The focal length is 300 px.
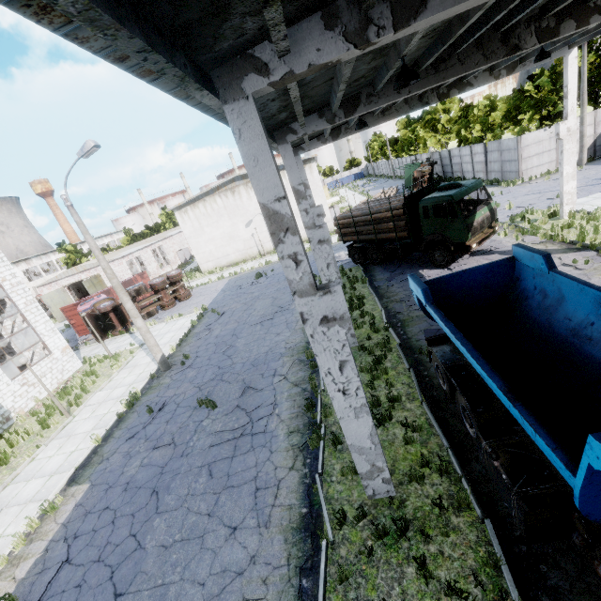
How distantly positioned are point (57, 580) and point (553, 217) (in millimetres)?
25063

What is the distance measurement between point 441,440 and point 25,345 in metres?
24.9

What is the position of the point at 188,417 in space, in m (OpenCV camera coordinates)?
(-4.18, 4.36, 11.20)

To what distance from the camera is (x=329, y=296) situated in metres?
4.64

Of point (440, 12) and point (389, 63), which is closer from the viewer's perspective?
point (440, 12)

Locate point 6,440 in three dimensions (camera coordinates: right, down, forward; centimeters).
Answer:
(-1368, 652, 1396)

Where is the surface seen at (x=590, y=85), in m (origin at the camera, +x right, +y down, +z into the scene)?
(23.89, -17.70, 24.78)

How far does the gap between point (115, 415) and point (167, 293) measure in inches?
620

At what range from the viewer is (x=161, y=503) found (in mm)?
8086

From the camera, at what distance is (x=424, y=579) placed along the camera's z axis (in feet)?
16.3

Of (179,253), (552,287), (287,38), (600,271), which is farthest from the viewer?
(179,253)

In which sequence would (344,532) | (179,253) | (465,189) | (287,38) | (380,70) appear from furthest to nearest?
(179,253)
(465,189)
(380,70)
(344,532)
(287,38)

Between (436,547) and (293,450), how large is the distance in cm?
393

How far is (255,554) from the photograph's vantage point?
618 cm

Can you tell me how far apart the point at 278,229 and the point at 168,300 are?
2557 cm

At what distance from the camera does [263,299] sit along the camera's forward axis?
2072 cm

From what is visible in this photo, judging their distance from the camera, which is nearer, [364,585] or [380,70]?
[364,585]

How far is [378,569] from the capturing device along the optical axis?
5301mm

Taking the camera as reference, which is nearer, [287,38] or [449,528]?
[287,38]

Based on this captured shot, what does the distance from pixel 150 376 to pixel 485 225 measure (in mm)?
17825

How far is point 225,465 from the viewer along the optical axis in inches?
337

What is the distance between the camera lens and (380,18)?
333 cm

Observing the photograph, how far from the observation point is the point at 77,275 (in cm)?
3812
